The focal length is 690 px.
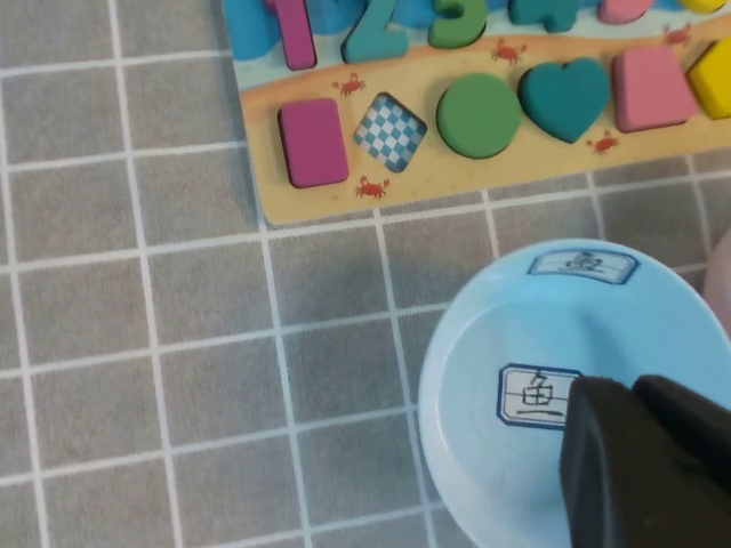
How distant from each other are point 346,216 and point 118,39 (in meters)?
0.119

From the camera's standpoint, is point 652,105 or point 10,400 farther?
point 652,105

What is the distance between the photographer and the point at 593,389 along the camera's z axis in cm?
11.0

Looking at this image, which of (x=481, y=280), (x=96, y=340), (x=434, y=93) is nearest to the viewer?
(x=481, y=280)

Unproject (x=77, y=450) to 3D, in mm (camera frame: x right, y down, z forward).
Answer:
(-109, 64, 263)

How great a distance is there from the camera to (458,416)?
0.278m

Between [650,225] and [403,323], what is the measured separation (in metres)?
0.117

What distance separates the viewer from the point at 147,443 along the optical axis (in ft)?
0.871

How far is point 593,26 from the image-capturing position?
31.2 cm

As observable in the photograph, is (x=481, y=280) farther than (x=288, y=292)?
No

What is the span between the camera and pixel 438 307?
11.31 inches

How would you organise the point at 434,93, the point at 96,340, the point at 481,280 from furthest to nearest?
the point at 434,93, the point at 96,340, the point at 481,280

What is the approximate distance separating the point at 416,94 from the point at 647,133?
0.104 metres

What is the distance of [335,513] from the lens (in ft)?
0.886

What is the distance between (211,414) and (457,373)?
9.8 centimetres

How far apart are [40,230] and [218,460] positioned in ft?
0.372

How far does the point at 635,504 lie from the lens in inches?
2.83

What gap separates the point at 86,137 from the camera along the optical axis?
0.281 metres

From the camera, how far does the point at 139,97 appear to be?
286 millimetres

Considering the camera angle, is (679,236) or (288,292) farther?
(679,236)

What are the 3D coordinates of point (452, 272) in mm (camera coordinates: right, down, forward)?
(36, -4, 290)

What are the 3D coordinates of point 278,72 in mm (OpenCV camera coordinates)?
(-37, -87, 289)

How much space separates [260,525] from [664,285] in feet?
0.577
